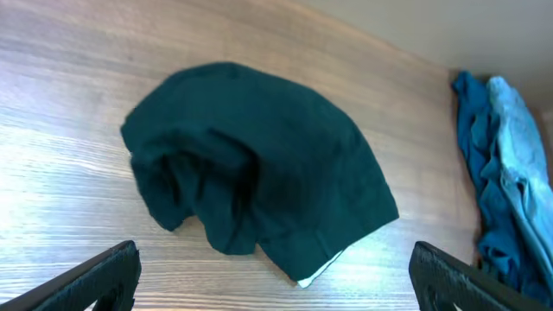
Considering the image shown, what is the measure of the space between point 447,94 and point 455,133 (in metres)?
0.10

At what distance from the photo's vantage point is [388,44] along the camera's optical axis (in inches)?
24.24

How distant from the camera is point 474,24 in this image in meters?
0.56

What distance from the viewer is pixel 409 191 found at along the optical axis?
1.675 ft

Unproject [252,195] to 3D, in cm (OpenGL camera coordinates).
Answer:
(-2.7, -4.4, -31.6)

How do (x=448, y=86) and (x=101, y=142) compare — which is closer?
(x=101, y=142)

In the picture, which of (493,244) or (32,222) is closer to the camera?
(32,222)

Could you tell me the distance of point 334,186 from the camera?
40.3 centimetres

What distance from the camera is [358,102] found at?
0.52 meters

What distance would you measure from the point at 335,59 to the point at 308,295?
40.9 centimetres

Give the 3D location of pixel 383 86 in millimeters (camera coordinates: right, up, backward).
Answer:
(215, 141, -566)

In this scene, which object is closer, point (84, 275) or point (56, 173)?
point (84, 275)

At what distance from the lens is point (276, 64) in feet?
1.53

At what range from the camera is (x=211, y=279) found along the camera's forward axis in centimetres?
32.8

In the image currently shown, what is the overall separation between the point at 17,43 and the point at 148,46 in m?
0.14

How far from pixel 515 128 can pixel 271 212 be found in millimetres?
657

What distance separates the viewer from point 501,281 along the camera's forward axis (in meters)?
0.52
